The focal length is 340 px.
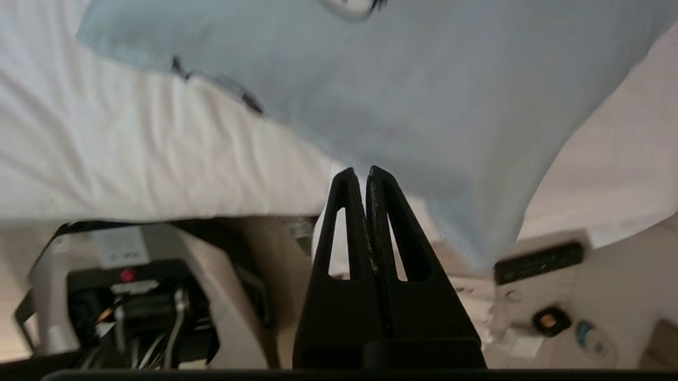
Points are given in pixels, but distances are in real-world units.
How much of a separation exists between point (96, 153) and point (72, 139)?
27mm

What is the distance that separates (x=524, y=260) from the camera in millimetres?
559

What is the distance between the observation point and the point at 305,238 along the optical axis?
0.822m

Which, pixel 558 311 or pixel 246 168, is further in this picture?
pixel 558 311

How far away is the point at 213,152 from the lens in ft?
1.388

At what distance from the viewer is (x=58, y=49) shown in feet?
1.166

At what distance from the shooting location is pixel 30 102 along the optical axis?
366mm

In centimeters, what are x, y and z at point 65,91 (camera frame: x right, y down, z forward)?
(-29.8, -11.0, 37.0)

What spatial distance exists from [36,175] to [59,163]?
0.097 ft

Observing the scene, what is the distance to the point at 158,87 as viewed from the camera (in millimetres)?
386

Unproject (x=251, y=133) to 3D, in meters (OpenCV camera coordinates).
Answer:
(-0.109, -0.072, 0.423)

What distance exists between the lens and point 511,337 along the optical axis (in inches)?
24.93

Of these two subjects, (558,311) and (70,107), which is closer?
(70,107)

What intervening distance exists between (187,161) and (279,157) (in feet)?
0.369

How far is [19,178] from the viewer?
389 mm

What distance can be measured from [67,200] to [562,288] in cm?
75.8

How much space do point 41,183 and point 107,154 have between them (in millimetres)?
83

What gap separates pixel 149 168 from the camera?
0.415m

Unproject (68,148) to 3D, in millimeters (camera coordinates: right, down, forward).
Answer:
(-312, -50, 390)

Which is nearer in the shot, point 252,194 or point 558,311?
point 252,194

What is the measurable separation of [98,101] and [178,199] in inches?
5.44
